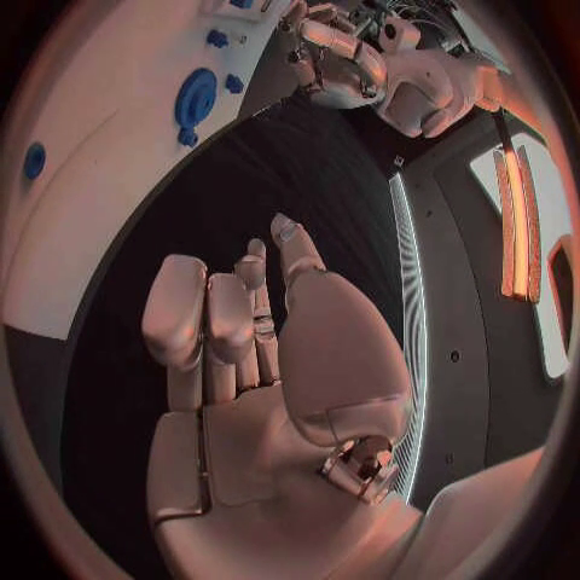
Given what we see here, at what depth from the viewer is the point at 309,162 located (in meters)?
1.038

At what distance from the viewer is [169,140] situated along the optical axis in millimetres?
136

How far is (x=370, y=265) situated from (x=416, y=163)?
202.0cm

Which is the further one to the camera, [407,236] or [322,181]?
[407,236]

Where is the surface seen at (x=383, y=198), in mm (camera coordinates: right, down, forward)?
(1251, -931, 1734)

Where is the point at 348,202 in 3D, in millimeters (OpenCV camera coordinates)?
(515, -573, 1204)

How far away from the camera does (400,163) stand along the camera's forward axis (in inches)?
76.03

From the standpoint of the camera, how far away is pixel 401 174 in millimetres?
1966

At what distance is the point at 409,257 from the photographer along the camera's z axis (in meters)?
1.475

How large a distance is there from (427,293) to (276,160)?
1630mm

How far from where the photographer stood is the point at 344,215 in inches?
44.37

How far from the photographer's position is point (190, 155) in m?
0.202

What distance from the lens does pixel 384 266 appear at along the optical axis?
4.351 feet

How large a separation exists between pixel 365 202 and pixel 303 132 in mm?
779

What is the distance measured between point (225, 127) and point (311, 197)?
788 mm

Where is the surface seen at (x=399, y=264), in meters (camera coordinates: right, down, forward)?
(1.261, -0.228, 1.539)

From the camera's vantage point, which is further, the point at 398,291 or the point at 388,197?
the point at 388,197

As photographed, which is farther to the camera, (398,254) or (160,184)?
(398,254)

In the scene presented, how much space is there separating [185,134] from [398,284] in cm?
178.7

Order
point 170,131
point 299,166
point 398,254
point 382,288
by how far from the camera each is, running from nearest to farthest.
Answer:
point 170,131, point 299,166, point 382,288, point 398,254

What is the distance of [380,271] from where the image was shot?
4.110ft

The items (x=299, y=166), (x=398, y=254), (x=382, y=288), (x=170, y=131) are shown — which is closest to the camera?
(x=170, y=131)

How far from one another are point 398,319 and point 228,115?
1.636 metres
